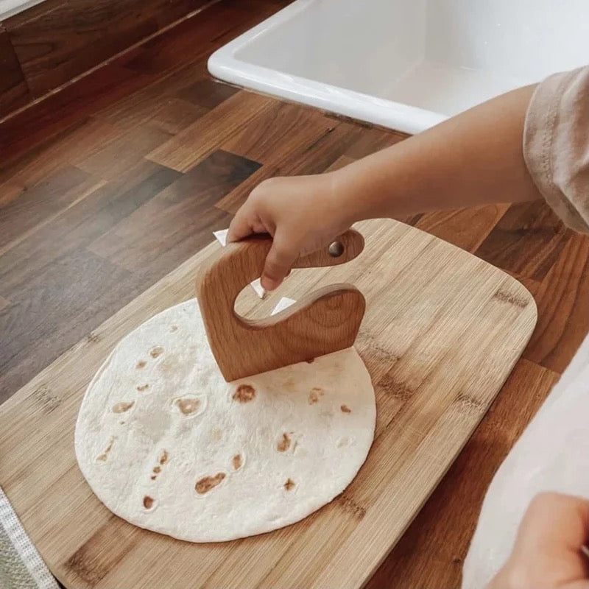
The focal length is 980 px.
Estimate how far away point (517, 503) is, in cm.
55.7
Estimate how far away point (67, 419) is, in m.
0.665
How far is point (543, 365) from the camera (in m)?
0.740
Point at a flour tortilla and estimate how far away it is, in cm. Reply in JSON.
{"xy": [219, 434], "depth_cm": 65.2}
